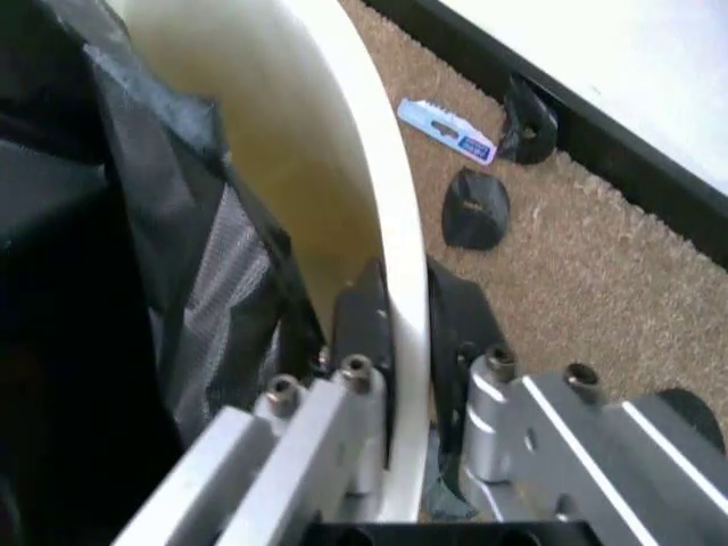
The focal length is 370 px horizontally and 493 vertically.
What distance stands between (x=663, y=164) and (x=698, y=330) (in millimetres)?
111

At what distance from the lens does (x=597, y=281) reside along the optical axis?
33.3cm

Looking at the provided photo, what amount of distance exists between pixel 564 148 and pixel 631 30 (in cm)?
11.4

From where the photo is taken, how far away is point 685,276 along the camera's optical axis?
31.8 cm

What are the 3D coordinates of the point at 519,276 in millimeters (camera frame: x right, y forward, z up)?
(151, 349, -1)

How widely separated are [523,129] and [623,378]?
0.190m

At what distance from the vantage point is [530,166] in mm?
366

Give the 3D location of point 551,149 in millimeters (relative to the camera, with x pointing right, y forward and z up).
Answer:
(181, 347, 89)

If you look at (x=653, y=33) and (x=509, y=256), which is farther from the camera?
(x=509, y=256)

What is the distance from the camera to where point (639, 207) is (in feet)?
1.095

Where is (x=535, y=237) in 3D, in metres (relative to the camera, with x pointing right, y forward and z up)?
(0.168, 0.353, 0.027)

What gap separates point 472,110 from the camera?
0.391 m

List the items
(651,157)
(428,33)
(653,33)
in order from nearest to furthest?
(653,33) < (651,157) < (428,33)

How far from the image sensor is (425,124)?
39.9cm

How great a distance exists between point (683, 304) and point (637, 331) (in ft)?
0.134

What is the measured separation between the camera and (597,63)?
0.281 metres

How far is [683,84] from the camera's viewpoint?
0.244 metres

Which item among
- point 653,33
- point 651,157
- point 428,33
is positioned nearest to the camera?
point 653,33

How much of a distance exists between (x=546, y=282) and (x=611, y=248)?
2.42 inches

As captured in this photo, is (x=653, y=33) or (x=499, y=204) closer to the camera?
(x=653, y=33)

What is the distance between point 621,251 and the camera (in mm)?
333

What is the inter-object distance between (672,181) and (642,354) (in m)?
0.110

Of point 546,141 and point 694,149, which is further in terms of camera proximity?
point 546,141
